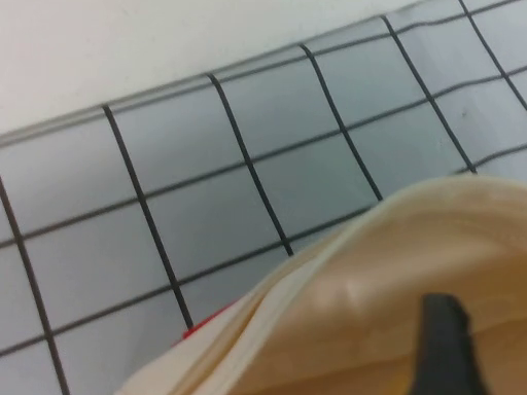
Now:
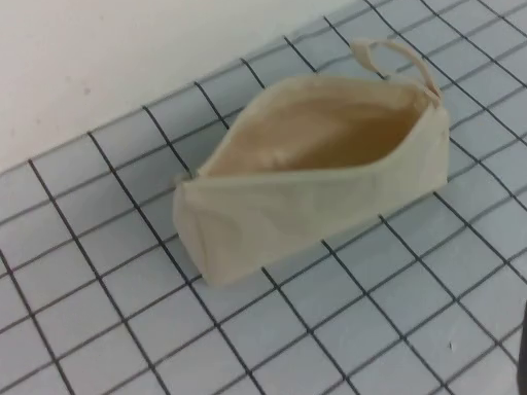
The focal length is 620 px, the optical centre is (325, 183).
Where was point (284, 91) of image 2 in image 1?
[421, 204]
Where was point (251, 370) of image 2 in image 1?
out of view
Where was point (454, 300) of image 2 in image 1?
out of view
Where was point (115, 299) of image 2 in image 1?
out of view
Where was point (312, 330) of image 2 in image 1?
out of view
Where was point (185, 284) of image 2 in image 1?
out of view
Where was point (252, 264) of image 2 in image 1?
out of view
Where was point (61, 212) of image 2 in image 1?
out of view
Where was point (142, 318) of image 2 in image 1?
out of view
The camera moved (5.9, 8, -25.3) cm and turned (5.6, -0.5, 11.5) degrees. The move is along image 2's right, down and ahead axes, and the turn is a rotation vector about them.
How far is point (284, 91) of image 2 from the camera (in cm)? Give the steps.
Same point in image 1: (421, 204)
Lens distortion: small
Without the rotation = (421, 204) rotated by (-5.6, 0.5, -11.5) degrees = (436, 244)
Shift in y = 244 - 91 = 153 px
Pixels from centre = 244 - 183 = 61 px
Depth = (focal length · move down - pixels from centre · move ahead) / shift = (620 · 8 - 61 · (-25.3)) / 153 = (4960 - (-1543.3)) / 153 = 6503.3 / 153 = 42.5 cm
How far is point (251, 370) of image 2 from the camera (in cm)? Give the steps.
Same point in image 1: out of view, so can't triangulate
Depth by eye ≈ 41.0 cm
